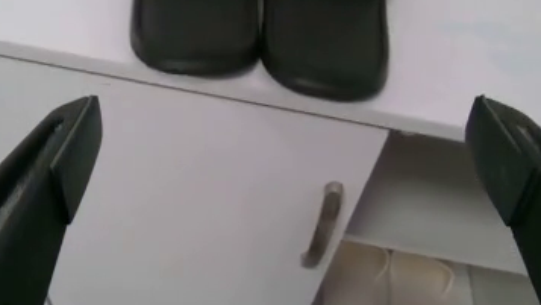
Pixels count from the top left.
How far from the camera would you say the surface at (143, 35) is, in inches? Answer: Roughly 10.4 in
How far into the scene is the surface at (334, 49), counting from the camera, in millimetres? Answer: Roughly 272 mm
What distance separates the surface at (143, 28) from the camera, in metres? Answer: Roughly 0.267 m
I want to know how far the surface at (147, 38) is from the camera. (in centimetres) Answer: Roughly 26.1 cm
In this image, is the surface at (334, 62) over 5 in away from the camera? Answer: Yes
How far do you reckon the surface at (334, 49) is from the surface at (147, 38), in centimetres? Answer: Roughly 10.2 cm
